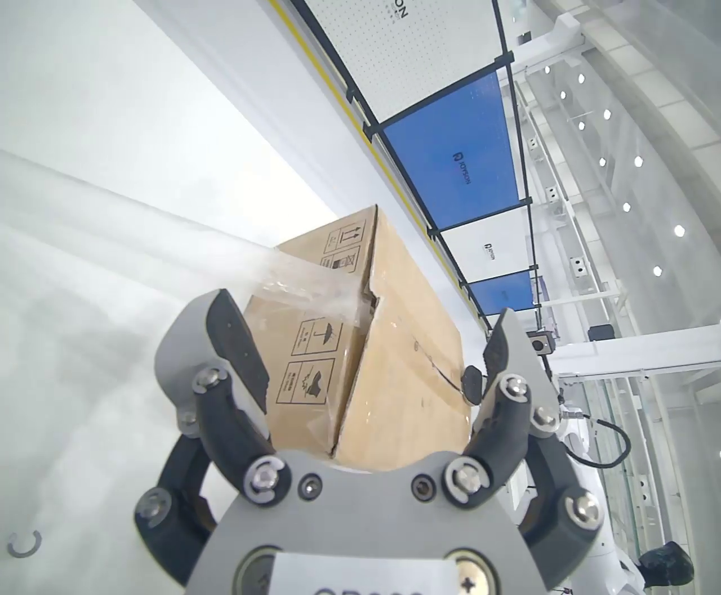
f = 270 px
extra camera distance the point at (490, 27) compared to the point at (139, 172) (metres):
1.3
depth at the point at (209, 128) (metres):
0.3
depth to the point at (454, 173) (metres):
2.6
the point at (424, 268) range from camera (metres):
3.0
the point at (422, 488) ↔ the point at (454, 173) distance (metres):
2.9
which nearer the point at (304, 172) vs the point at (422, 488):
point at (422, 488)
